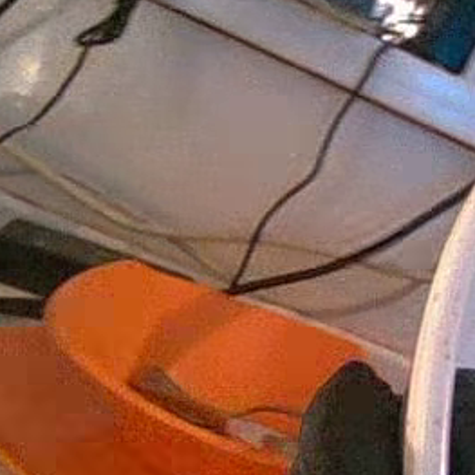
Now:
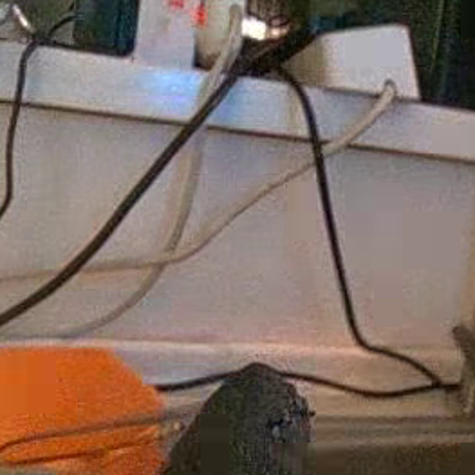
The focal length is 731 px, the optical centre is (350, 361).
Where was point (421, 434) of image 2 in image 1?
out of view
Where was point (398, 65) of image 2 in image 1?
out of view
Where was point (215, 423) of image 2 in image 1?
on the gripper
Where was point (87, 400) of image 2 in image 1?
hidden
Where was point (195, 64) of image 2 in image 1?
out of view
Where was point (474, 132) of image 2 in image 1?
out of view
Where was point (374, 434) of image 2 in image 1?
out of view
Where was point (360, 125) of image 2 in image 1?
out of view
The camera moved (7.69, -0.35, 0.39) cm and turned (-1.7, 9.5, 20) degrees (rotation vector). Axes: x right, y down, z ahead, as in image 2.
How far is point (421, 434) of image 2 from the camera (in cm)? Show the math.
In image 1: out of view, so can't triangulate
Depth by eye ≈ 57.0 cm
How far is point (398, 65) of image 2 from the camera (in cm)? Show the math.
In image 1: out of view, so can't triangulate
Depth by eye ≈ 52.5 cm
